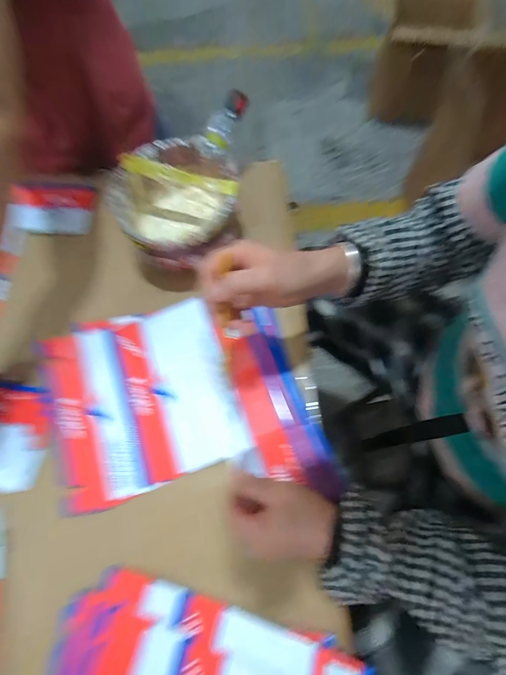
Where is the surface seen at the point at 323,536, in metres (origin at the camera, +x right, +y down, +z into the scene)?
(0.062, 0.175, 0.266)

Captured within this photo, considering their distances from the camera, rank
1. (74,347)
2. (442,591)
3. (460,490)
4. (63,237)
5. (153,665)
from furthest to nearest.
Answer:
1. (63,237)
2. (74,347)
3. (460,490)
4. (153,665)
5. (442,591)

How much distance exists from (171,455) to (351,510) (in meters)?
0.231

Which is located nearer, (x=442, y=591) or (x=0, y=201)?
(x=442, y=591)

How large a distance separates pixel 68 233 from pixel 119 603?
56.6 cm

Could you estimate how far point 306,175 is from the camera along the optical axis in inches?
62.72

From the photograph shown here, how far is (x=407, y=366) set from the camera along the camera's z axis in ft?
1.542

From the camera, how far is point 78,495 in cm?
37.2

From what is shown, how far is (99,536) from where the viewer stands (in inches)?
14.17

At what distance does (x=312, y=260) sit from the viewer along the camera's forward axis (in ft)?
1.004

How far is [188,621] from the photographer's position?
0.320m

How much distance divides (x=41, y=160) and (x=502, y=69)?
1.433m

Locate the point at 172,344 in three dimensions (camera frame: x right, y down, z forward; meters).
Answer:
(-0.120, 0.011, 0.457)

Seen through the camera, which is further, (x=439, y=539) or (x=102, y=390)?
(x=102, y=390)

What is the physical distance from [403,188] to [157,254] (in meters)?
1.529

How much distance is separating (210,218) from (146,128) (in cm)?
32.3

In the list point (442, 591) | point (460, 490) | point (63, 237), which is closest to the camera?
point (442, 591)

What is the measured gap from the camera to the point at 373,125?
179.9cm

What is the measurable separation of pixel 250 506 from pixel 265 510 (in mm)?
19

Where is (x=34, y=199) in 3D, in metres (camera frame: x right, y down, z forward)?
(-0.399, -0.249, 0.568)

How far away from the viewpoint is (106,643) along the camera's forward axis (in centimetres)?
31.1

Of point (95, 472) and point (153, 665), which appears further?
point (95, 472)

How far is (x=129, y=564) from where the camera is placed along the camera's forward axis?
1.130 feet
